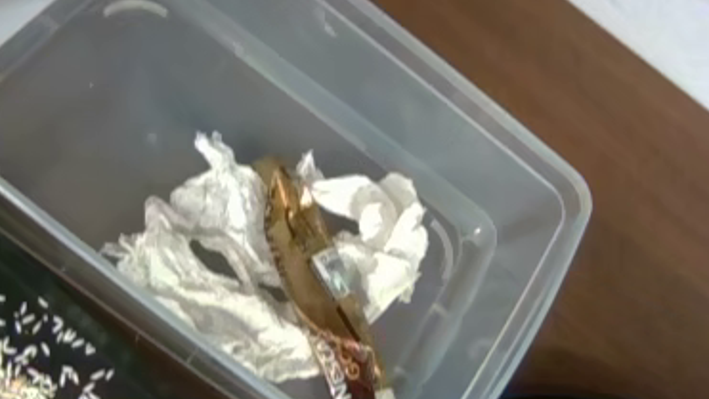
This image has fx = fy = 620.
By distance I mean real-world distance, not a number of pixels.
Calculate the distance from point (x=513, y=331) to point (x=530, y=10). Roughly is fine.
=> ~0.30 metres
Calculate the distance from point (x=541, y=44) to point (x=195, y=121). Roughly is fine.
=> ~0.28 metres
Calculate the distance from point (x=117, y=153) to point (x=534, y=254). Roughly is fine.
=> ~0.24 metres
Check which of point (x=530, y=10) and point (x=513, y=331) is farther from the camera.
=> point (x=530, y=10)
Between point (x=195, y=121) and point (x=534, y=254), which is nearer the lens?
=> point (x=534, y=254)
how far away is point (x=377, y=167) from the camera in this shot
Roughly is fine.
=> ~0.41 metres
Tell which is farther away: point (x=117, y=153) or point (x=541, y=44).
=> point (x=541, y=44)
